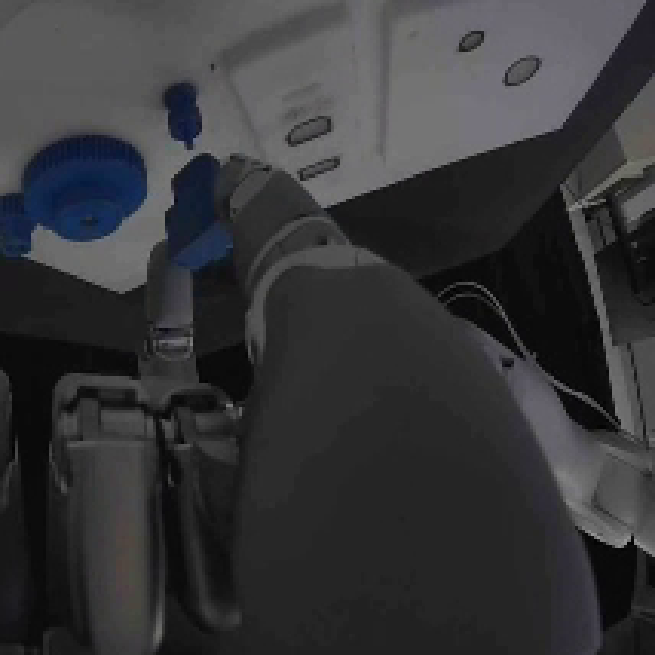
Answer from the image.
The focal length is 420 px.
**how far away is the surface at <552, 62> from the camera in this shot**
around 0.196 metres

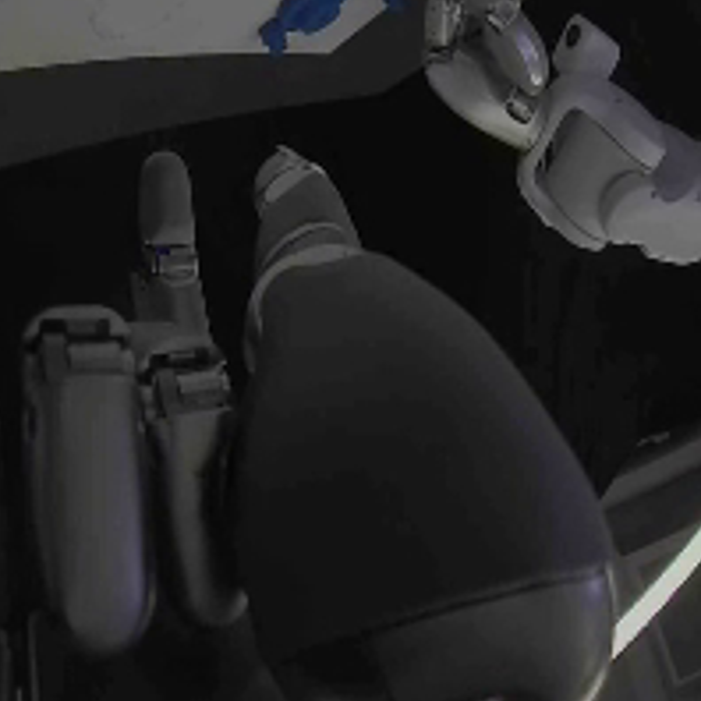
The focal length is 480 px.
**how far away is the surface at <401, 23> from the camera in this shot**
around 0.502 metres

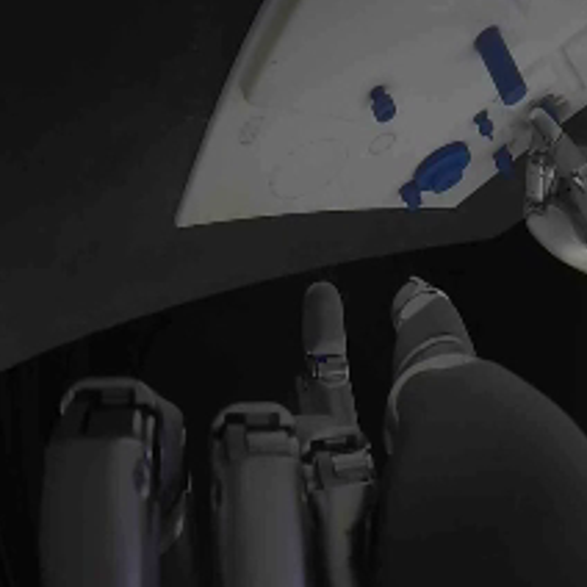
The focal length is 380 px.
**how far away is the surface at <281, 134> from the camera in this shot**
around 0.233 metres

